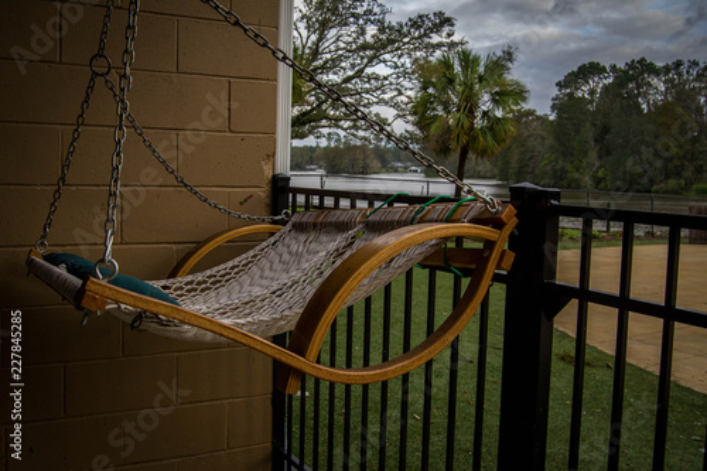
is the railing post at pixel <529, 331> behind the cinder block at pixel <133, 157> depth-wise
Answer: no
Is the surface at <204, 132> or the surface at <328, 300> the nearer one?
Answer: the surface at <328, 300>
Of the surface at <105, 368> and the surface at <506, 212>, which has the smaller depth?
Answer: the surface at <506, 212>
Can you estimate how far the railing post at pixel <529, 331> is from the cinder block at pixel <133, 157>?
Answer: ~1.60 meters
